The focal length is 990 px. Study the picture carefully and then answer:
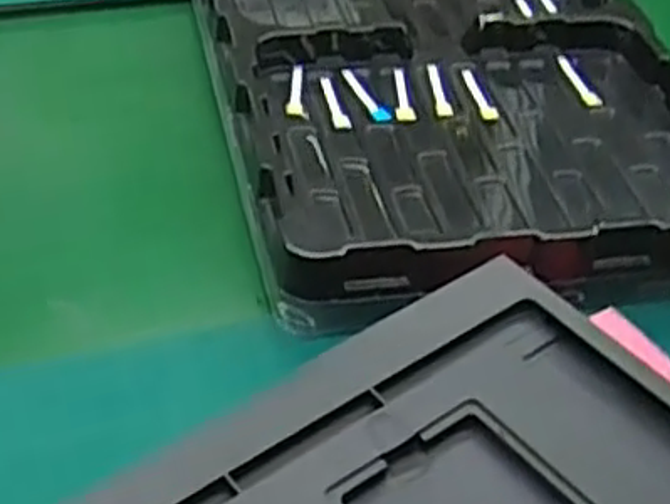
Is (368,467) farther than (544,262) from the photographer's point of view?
No

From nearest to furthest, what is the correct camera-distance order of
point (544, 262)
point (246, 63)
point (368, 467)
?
point (368, 467) < point (544, 262) < point (246, 63)

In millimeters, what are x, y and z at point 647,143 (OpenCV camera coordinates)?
(201, -69, 646)

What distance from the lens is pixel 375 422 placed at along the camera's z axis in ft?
1.346

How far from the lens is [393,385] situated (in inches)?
16.80

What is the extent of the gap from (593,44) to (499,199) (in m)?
0.206

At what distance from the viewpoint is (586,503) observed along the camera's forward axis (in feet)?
1.269

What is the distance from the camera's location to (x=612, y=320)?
52.5cm

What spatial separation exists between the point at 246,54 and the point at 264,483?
338 mm

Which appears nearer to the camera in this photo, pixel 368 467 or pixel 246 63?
pixel 368 467

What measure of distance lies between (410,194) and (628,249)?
12.9 centimetres

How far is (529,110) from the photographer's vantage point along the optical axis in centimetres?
67.1

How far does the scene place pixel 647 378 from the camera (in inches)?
17.15

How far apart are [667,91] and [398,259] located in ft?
0.901

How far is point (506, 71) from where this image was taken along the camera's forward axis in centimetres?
69.9

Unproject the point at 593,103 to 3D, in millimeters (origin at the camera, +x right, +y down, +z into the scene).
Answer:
(175, -100, 680)

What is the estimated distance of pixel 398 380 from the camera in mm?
429

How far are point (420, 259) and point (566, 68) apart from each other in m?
0.262

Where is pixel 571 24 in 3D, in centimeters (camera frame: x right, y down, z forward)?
(17.3, -16.5, 73.9)

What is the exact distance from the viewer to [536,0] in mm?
780

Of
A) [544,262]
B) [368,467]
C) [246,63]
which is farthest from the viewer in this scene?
[246,63]

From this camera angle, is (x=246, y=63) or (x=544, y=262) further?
(x=246, y=63)
